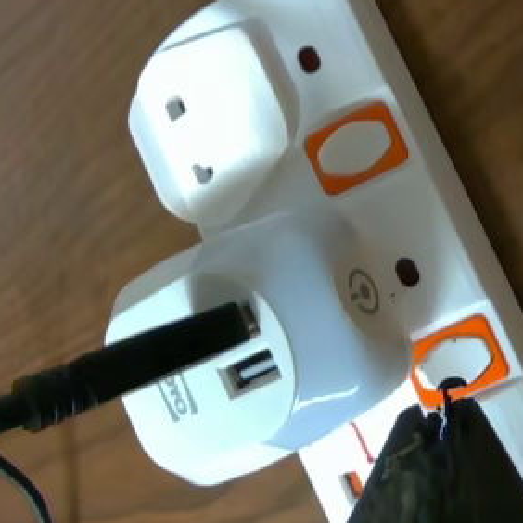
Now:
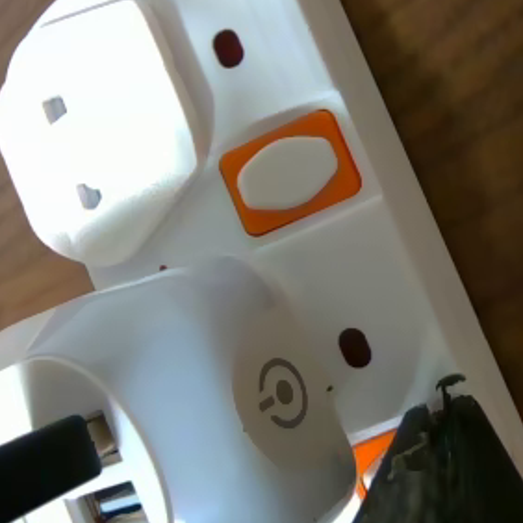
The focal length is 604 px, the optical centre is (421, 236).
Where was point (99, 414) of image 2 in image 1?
[246, 303]
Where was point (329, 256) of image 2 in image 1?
[386, 207]
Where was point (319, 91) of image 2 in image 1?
[375, 88]
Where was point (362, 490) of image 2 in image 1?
[415, 379]
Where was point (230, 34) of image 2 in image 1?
[310, 49]
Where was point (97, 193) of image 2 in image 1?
[208, 171]
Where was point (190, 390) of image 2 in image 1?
[305, 284]
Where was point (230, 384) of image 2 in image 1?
[332, 281]
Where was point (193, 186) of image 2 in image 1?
[285, 160]
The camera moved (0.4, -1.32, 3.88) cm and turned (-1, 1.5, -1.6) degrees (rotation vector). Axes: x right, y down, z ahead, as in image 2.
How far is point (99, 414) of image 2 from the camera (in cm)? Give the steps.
Match in image 1: (246, 303)
Lens distortion: small
Without the rotation = (246, 303) rotated by (1, -1.5, 1.6) degrees = (227, 288)
Shift in x = 227 - 99 = 128 px
Pixels from centre = 227 - 421 = -194 px
Depth = (focal length × move right - pixels from centre × move ahead) / shift = (604 × 0.4 - (-194) × 3.88) / 128 = (241.6 - (-752.72)) / 128 = 994.32 / 128 = 7.8 cm
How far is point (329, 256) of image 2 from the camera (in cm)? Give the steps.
Match in image 1: (386, 207)
Lens distortion: small
Without the rotation = (386, 207) rotated by (1, -1.5, 1.6) degrees = (371, 195)
Shift in y = 195 - 256 = -61 px
Pixels from centre = 195 - 236 = -41 px
Depth = (focal length × move down - pixels from centre × move ahead) / shift = (604 × (-1.32) - (-41) × 3.88) / (-61) = (-797.28 - (-159.08)) / (-61) = -638.2 / (-61) = 10.5 cm
